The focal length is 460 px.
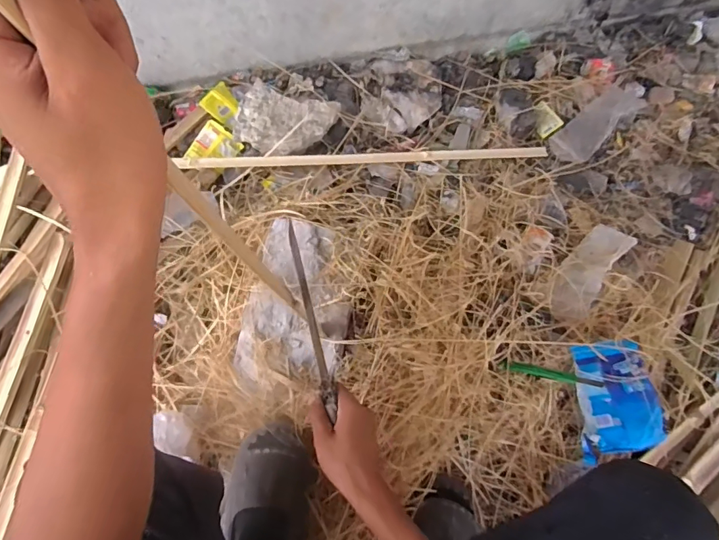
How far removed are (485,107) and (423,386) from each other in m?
0.78

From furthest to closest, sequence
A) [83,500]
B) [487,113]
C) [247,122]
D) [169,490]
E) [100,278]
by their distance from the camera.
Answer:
[487,113] → [247,122] → [169,490] → [83,500] → [100,278]

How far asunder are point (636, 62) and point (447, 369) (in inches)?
41.78

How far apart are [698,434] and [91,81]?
1053 millimetres

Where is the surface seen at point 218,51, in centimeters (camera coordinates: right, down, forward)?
(-33.7, -51.8, 108.2)

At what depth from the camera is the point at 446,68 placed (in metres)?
1.26

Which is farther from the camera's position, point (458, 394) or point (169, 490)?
point (458, 394)

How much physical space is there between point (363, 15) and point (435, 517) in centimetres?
107.7

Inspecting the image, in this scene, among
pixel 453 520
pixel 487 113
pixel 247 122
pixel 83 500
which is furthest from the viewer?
pixel 487 113

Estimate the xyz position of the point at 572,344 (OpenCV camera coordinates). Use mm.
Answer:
(395, 138, 880)

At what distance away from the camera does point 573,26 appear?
4.233 feet

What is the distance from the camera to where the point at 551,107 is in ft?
3.98

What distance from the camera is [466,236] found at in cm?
95.2

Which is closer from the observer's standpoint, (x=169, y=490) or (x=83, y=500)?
(x=83, y=500)

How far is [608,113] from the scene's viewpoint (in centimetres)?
122.2

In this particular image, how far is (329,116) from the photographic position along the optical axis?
1.09 meters

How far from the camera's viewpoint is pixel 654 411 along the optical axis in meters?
0.82

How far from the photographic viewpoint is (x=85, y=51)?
16.4 centimetres

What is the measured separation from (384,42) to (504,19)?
0.32 m

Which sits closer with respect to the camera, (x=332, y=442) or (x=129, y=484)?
(x=129, y=484)

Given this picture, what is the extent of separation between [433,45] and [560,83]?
1.167 ft

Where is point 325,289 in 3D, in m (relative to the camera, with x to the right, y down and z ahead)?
(-0.067, 0.038, 0.895)

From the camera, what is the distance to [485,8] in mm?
1178
